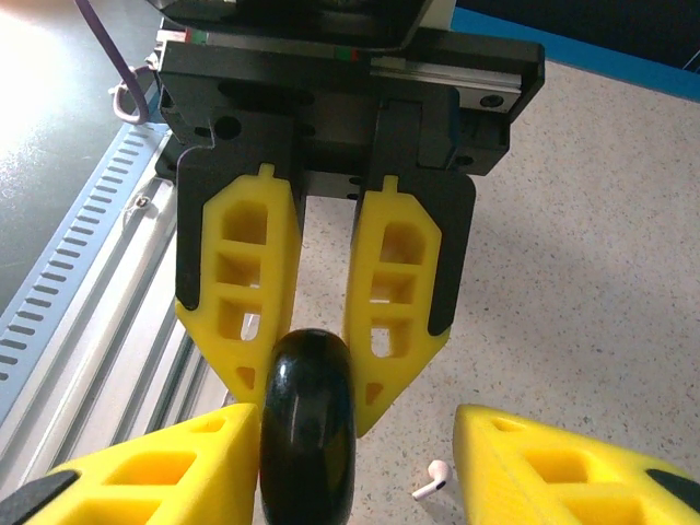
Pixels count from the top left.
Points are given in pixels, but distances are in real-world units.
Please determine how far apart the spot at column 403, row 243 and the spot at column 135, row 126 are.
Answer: about 38.9 cm
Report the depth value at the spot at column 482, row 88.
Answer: about 10.6 cm
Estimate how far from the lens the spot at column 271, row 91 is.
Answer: about 10.0 cm
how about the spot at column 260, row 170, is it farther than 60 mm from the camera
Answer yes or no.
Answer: yes
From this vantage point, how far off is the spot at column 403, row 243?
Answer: about 10.7 cm
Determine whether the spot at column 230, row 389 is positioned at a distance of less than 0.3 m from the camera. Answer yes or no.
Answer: yes
